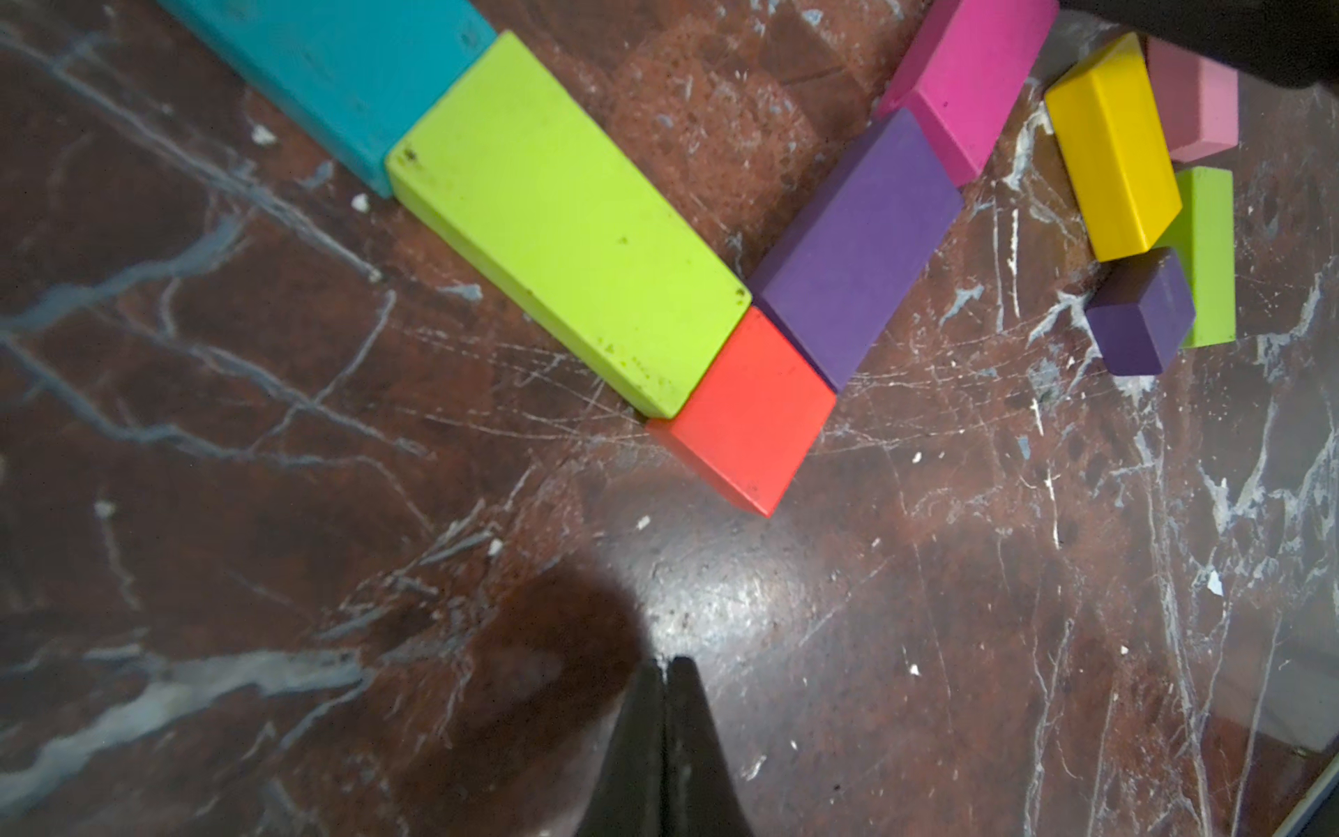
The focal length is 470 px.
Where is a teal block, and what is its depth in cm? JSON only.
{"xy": [339, 71], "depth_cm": 6.6}
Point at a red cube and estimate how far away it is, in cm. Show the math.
Position in the image: (754, 413)
Edge pixels: (703, 476), (804, 361)
Span in the image = √((804 - 703)² + (476 - 361)²) = 153 px
Real span ≈ 3.2 cm
Depth = focal length · real span / span in the image = 470 · 3.2 / 153 = 9.8 cm
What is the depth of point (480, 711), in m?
0.090
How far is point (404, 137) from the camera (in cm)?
7.0
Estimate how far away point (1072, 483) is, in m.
0.167
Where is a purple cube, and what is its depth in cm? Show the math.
Position in the image: (1141, 319)
Edge pixels: (1124, 258), (1162, 371)
Span in the image = √((1162 - 1124)² + (371 - 258)²) = 119 px
Real span ≈ 3.9 cm
Depth = focal length · real span / span in the image = 470 · 3.9 / 119 = 15.4 cm
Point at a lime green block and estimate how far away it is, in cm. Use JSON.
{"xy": [573, 224], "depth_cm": 8.0}
